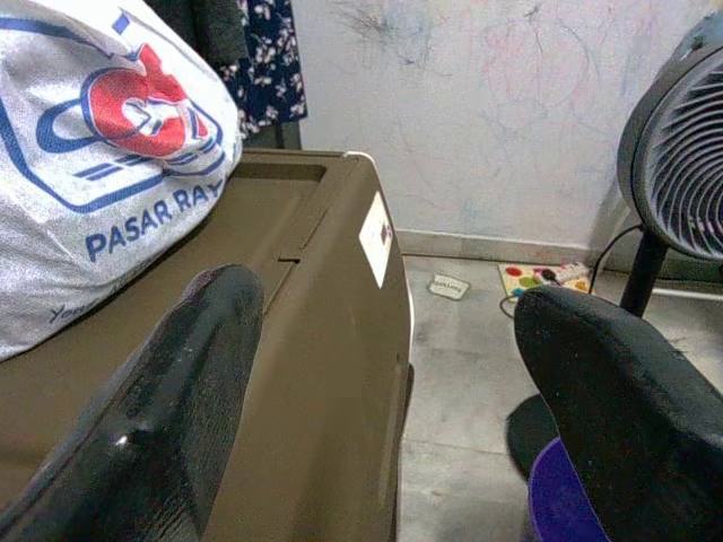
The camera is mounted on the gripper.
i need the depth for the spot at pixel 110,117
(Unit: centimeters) roughly 25.2 cm
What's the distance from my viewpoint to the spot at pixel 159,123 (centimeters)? roughly 27.5 cm
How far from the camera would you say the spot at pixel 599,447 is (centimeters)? roughly 7.3 cm
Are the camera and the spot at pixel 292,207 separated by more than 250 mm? yes
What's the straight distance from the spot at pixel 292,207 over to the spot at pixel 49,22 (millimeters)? roughly 199 mm
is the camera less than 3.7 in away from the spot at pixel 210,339 yes
